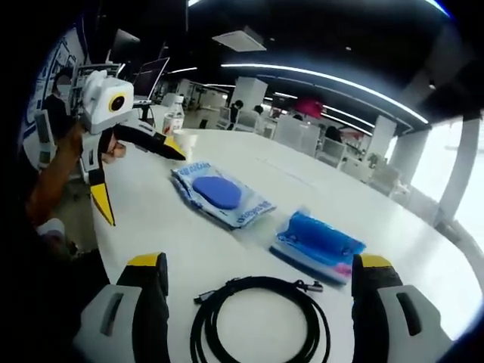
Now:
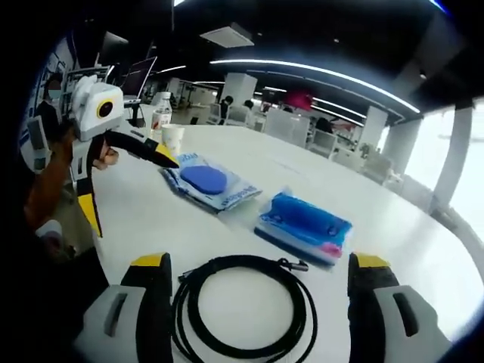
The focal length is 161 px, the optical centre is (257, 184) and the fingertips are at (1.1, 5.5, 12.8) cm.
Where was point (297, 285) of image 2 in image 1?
[312, 306]
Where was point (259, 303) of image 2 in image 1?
[274, 324]
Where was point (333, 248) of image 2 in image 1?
[347, 269]
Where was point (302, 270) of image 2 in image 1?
[316, 291]
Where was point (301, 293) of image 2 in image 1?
[315, 313]
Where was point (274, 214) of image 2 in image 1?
[290, 234]
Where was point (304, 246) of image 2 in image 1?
[318, 266]
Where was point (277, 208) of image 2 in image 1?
[294, 228]
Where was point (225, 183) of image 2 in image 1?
[239, 197]
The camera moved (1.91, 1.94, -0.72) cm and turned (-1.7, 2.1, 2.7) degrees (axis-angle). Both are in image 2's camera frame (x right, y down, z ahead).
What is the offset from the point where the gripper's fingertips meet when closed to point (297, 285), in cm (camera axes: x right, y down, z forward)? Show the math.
Same point in image 1: (312, 306)
Lens distortion: too large to triangulate
Depth ≈ 15.5 cm
Right of the camera ≈ 4.6 cm
Down from the camera ≈ 11.7 cm
Offset = (right, down, depth) - fingertips = (4.6, 11.7, 15.5) - (1.1, 5.5, 12.8) = (3.5, 6.2, 2.7) cm
Between the fingers? no
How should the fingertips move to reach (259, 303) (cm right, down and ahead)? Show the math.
Same point in image 1: (274, 324)
Lens distortion: too large to triangulate
Depth ≈ 13.3 cm
Right of the camera ≈ 0.1 cm
Down from the camera ≈ 12.4 cm
Offset = (right, down, depth) - fingertips = (0.1, 12.4, 13.3) - (1.1, 5.5, 12.8) = (-1.0, 6.9, 0.5) cm
Between the fingers? no
